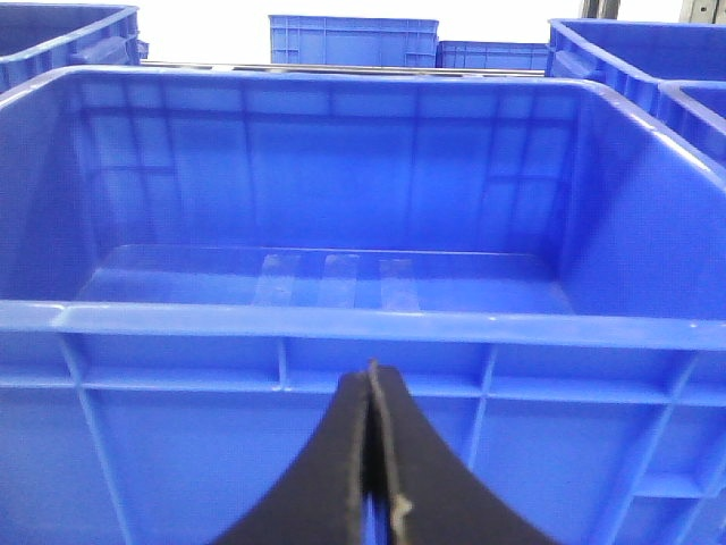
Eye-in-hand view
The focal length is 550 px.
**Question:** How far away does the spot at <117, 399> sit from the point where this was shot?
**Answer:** The depth of the spot at <117, 399> is 7.3 in.

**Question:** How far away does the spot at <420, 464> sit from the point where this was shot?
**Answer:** The depth of the spot at <420, 464> is 3.1 in.

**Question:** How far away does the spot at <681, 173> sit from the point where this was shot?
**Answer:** The depth of the spot at <681, 173> is 11.8 in.

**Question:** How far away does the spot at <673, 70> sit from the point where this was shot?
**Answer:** The depth of the spot at <673, 70> is 27.1 in.

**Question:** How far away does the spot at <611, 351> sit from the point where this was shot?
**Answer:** The depth of the spot at <611, 351> is 6.7 in.

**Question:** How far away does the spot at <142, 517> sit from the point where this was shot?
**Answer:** The depth of the spot at <142, 517> is 8.6 in.

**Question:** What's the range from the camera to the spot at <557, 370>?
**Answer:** From the viewpoint of this photo, the spot at <557, 370> is 6.9 in away.

